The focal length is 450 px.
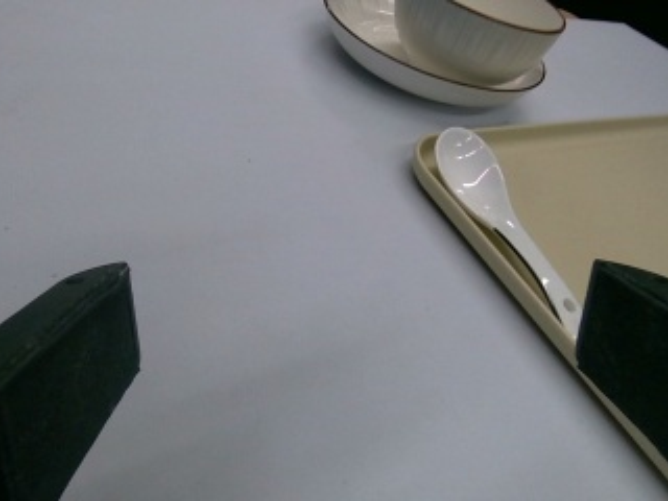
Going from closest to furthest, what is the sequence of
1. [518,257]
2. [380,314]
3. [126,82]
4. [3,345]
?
[3,345], [380,314], [518,257], [126,82]

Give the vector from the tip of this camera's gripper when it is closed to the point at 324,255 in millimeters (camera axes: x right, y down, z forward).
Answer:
(-8, -4, 88)

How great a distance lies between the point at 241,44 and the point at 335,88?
0.078 meters

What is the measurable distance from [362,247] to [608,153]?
0.258 meters

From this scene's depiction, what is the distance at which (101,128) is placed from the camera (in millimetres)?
220

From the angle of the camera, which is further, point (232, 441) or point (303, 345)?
point (303, 345)

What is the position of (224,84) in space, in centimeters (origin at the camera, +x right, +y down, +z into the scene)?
(-6.9, -10.5, 28.0)

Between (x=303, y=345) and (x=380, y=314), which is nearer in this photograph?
(x=303, y=345)

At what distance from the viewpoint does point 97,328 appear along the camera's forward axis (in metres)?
0.073

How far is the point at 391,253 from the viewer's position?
8.43 inches

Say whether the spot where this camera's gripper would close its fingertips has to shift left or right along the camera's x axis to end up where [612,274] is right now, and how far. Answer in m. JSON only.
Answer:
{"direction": "right", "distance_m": 0.046}

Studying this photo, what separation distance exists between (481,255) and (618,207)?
144mm

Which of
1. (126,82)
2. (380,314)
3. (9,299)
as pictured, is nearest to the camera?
(9,299)

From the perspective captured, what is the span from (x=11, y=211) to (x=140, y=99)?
0.105 m

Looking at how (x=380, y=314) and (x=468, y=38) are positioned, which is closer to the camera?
(x=380, y=314)

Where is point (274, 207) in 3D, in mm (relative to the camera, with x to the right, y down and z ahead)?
(-29, -20, 214)

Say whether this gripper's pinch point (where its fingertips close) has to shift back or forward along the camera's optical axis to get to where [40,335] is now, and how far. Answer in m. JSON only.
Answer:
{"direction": "back", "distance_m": 0.052}

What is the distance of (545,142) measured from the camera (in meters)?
0.338

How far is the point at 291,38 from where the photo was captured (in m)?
0.356

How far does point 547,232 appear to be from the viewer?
261mm

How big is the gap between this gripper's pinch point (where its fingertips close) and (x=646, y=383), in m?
0.061

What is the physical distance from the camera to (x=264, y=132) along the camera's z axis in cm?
25.5

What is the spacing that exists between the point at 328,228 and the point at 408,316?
0.056 m

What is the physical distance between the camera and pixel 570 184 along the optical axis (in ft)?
1.009

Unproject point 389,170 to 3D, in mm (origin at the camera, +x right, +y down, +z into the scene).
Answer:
(31, -46, 262)

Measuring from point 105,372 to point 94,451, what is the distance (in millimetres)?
65

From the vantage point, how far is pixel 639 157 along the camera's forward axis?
1.220 feet
